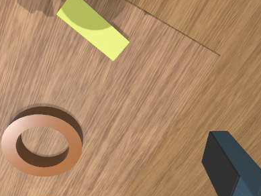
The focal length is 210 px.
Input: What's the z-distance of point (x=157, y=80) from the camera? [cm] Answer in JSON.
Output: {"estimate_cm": 31}
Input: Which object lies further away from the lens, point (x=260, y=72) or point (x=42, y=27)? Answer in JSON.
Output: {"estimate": "point (x=260, y=72)"}
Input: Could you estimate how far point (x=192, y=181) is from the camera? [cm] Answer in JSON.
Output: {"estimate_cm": 153}
